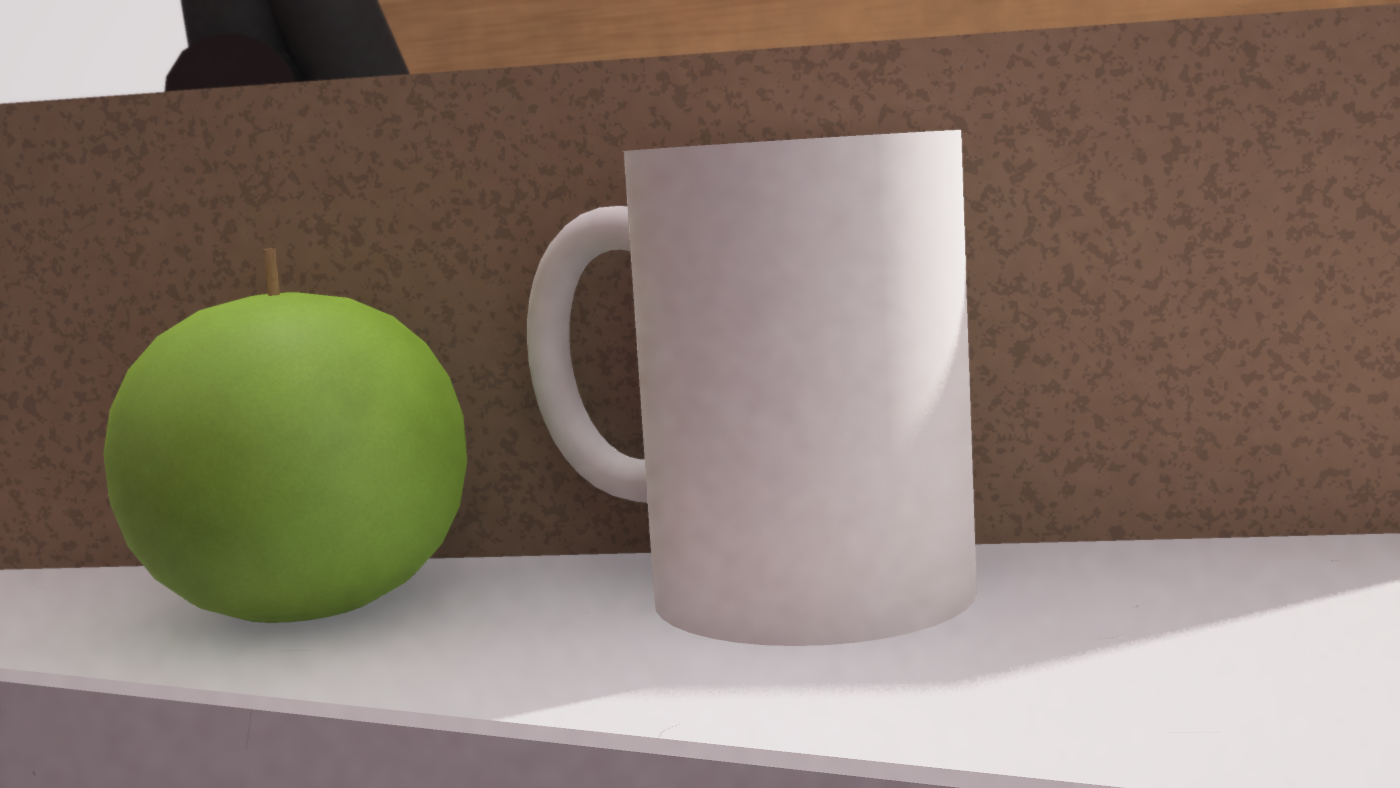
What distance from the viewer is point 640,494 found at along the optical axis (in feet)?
1.14

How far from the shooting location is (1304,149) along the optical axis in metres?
0.34

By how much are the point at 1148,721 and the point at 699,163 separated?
12.9 centimetres

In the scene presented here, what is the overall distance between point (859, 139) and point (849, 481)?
0.214 feet

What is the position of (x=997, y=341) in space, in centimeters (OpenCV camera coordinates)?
(7.0, -1.2, 35.8)

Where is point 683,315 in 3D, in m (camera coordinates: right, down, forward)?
(-0.003, -0.015, 0.299)

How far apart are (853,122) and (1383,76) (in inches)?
4.62

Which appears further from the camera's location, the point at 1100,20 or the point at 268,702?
the point at 1100,20

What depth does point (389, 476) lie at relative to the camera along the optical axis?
0.31 m

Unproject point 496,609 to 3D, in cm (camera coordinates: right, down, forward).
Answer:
(-4.5, 4.8, 33.7)

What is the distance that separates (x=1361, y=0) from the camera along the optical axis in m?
0.87

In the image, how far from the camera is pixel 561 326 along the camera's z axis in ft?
1.16

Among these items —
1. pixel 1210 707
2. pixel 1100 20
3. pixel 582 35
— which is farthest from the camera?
pixel 582 35

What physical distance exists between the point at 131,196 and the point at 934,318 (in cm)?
20.7

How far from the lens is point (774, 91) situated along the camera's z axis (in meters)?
0.35

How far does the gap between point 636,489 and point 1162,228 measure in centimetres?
13.5

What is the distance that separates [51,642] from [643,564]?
133 millimetres

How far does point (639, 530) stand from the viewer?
1.235 ft

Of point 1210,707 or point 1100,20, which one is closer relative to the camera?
point 1210,707

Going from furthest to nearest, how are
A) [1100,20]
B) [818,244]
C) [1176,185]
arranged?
[1100,20]
[1176,185]
[818,244]

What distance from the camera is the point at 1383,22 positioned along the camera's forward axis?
1.101ft

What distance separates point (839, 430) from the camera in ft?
0.96
